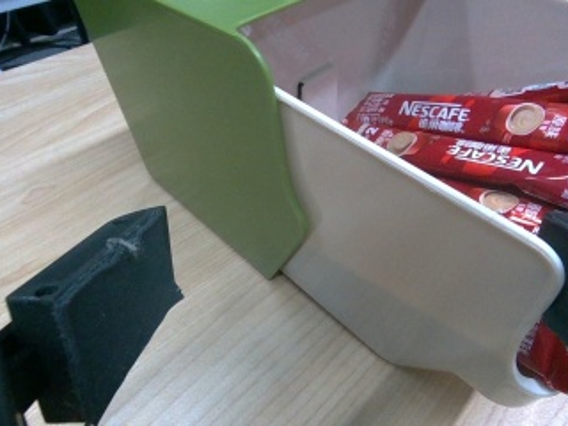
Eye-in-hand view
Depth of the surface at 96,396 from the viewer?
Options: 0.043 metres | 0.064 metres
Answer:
0.064 metres
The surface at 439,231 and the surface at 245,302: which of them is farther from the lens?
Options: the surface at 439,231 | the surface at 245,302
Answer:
the surface at 245,302
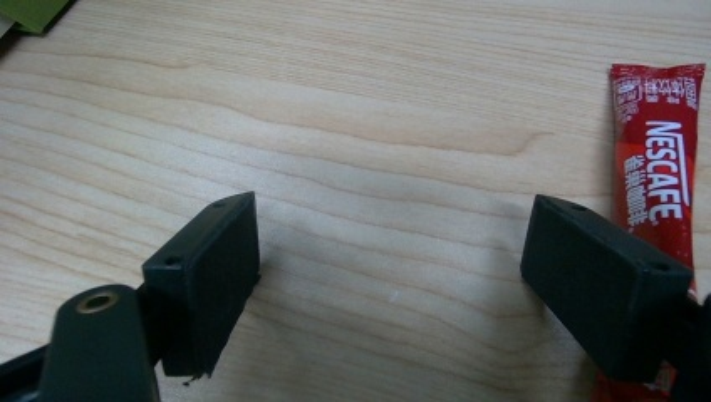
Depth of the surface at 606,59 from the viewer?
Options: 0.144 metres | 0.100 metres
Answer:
0.144 metres
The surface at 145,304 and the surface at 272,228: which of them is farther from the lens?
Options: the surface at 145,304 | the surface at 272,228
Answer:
the surface at 272,228
